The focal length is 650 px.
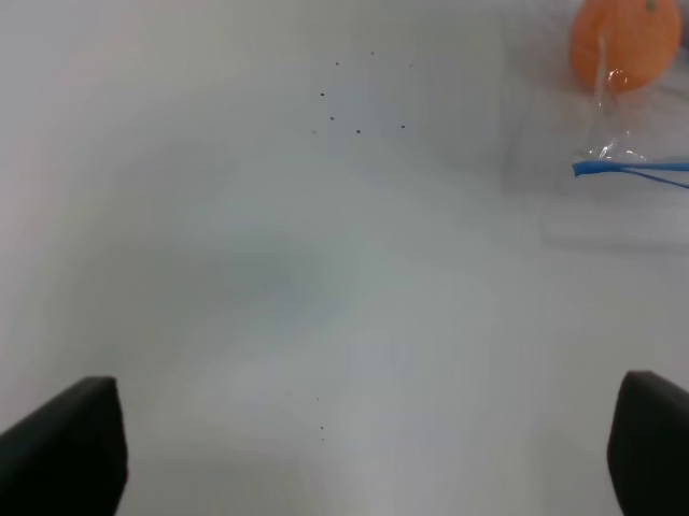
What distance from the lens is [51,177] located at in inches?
16.99

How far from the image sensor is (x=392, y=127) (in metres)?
0.445

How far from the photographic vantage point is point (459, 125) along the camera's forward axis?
0.442 meters

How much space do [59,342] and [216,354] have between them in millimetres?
85

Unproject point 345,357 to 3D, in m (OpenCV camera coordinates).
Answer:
(0.001, 0.053, 0.334)

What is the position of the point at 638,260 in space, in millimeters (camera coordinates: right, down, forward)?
(162, 4, 363)

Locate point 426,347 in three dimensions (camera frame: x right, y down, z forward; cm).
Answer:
(4.3, 4.8, 33.6)

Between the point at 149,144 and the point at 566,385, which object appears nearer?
the point at 566,385

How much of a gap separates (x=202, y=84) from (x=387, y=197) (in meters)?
0.179

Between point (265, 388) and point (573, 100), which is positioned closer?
point (265, 388)

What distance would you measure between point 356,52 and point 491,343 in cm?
26.8

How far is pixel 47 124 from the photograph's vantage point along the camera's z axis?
466 mm

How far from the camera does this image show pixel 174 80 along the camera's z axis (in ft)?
1.614

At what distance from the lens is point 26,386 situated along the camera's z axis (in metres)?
0.333

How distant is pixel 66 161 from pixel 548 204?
1.026 ft

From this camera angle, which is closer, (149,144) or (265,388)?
(265,388)

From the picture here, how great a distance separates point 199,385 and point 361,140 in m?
0.198

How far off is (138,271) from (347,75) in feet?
0.703

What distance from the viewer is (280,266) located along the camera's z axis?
375mm

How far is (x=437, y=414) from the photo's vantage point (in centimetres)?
31.3

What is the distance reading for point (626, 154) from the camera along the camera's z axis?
0.416 metres
